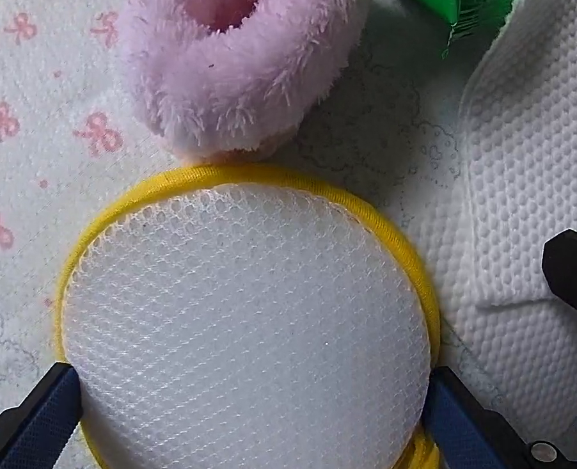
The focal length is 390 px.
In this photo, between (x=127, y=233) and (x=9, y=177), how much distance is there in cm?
5.4

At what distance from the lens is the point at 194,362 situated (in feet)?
0.298

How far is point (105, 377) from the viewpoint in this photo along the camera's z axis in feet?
0.300

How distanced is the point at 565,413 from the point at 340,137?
12.2 centimetres

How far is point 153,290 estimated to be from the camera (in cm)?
9.0

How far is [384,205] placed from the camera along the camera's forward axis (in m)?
0.106

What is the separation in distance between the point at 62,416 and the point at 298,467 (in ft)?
0.213

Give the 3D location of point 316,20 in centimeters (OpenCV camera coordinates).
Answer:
(0.6, -3.8, 6.2)

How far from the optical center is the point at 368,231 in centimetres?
9.3

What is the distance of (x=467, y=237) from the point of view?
0.346ft

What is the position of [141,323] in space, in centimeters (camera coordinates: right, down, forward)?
(-3.6, 2.2, 9.1)

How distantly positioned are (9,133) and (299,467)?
0.135 metres

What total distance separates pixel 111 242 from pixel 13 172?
5.0 cm

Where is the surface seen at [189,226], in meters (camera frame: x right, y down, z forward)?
(-0.023, -0.002, 0.090)

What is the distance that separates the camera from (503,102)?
0.105 metres

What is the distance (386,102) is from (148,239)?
75mm

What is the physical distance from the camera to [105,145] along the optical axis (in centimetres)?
10.3

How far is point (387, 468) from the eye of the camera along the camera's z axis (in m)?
0.094
